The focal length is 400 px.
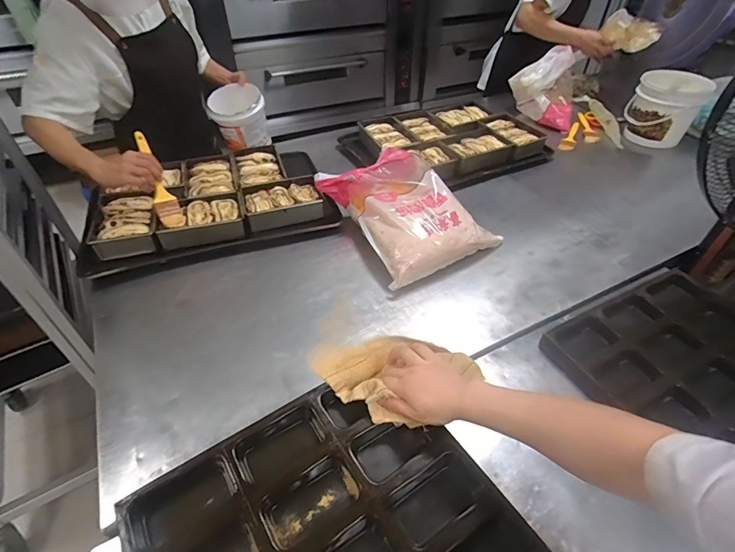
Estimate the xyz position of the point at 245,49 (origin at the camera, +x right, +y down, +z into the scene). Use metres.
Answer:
(-0.723, -1.343, 2.365)

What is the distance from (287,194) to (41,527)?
1.310 m

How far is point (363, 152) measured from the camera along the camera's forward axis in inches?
48.91

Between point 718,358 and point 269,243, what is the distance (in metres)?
0.934

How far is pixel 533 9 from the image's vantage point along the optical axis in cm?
144.2

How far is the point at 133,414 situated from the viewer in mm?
639

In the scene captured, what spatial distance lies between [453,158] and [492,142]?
0.547ft

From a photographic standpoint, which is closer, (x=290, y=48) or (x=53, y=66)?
(x=53, y=66)

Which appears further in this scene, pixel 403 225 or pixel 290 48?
pixel 290 48

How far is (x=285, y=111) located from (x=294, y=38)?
485mm

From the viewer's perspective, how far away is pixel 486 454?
24.20 inches

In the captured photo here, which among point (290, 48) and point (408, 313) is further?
point (290, 48)

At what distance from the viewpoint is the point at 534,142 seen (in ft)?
3.987

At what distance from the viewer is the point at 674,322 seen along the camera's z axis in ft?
2.598

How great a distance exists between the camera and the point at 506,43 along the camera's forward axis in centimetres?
160.0

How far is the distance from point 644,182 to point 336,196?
3.749ft

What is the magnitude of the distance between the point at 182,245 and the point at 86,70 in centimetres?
45.4

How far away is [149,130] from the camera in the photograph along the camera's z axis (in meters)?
1.231

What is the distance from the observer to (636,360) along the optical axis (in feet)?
2.372

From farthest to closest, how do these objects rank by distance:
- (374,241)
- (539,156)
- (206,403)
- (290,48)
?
(290,48) → (539,156) → (374,241) → (206,403)

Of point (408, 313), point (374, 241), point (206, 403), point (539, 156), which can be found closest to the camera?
point (206, 403)

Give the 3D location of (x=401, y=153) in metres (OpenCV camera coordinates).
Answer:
(0.086, -0.308, 1.003)

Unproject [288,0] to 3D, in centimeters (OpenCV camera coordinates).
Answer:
(-43.5, -151.2, 218.8)
